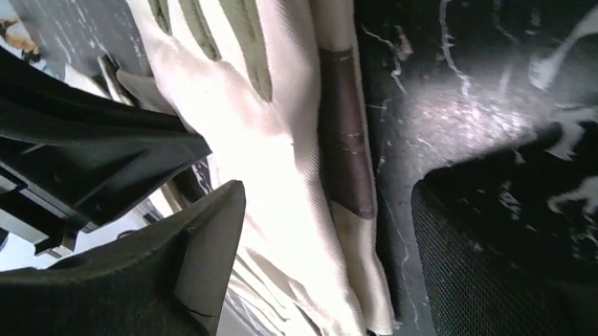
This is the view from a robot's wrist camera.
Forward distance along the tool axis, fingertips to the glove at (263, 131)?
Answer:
2.0 centimeters forward.
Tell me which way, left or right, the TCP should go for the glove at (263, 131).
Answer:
Left!
